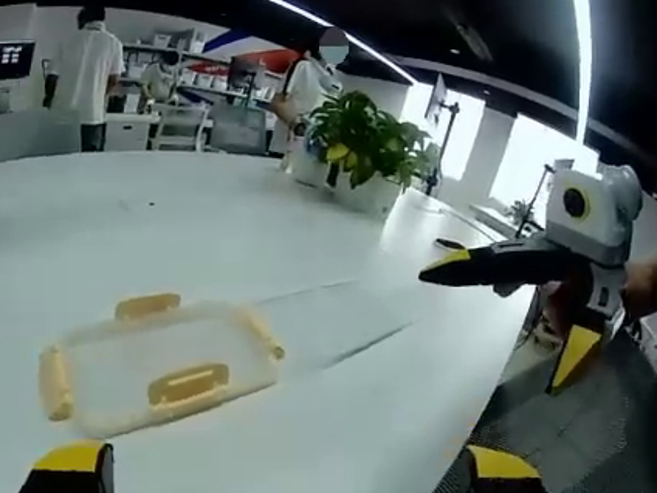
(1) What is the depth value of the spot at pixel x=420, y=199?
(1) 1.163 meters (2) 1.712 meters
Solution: 2
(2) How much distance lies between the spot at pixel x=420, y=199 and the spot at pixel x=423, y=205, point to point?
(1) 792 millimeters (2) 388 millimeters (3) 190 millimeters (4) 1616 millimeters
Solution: 3
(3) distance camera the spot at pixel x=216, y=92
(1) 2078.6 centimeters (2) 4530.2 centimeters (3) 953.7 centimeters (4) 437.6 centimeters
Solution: 4
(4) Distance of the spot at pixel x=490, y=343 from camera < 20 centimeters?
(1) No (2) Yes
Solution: 1
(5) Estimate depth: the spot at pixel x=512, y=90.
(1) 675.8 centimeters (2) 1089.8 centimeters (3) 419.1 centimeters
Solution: 3
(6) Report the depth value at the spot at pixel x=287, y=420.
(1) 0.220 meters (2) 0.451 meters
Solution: 1
